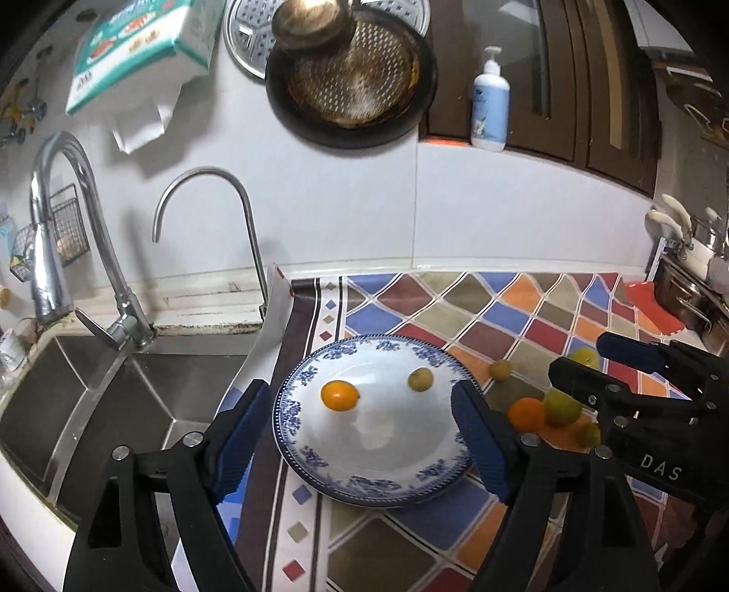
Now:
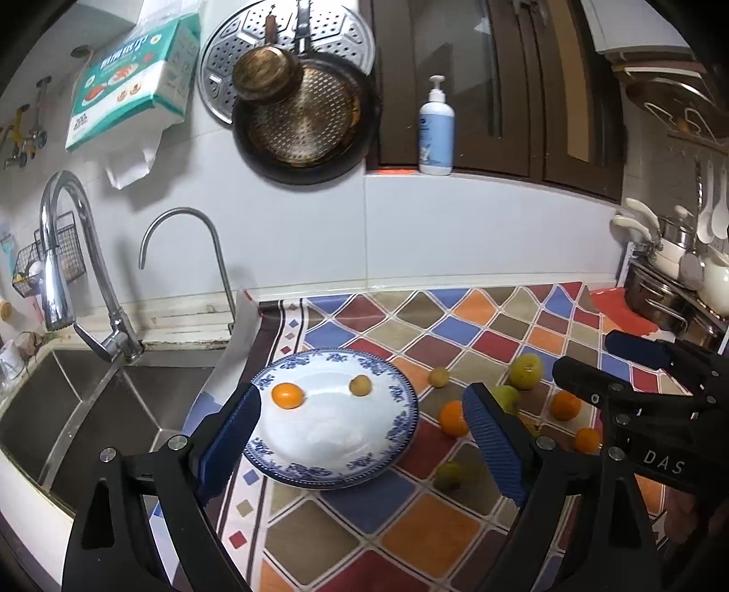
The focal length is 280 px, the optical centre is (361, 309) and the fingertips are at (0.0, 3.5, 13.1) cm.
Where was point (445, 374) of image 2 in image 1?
[508, 366]
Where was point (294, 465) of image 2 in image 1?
[355, 479]
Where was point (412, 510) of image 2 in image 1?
[487, 520]
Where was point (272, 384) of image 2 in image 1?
[316, 378]
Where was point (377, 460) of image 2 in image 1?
[450, 468]
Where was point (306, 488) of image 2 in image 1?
[374, 507]
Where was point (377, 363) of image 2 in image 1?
[435, 353]
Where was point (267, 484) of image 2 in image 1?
[323, 502]
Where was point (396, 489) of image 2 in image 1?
[471, 499]
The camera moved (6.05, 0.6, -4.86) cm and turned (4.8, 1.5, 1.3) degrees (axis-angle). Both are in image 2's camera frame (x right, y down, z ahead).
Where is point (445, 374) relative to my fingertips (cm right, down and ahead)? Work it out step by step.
Same point in image 1: (508, 366)
Lens distortion: too large to triangulate
Depth by eye ≈ 34.2 cm
Right of the camera ≈ 10.8 cm
Down from the camera ≈ 8.3 cm
From the fingertips = (right, down, depth) - fingertips = (10.8, 8.3, 34.2) - (0.0, 3.5, 13.1) = (10.8, 4.8, 21.1) cm
Between the fingers? no
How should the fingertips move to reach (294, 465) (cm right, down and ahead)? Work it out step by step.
Same point in image 1: (355, 479)
Lens distortion: too large to triangulate
Depth by eye ≈ 24.5 cm
Right of the camera ≈ -6.8 cm
Down from the camera ≈ 15.7 cm
From the fingertips = (right, down, depth) - fingertips = (-6.8, 15.7, 24.5) - (0.0, 3.5, 13.1) = (-6.8, 12.2, 11.4) cm
Between the fingers? no
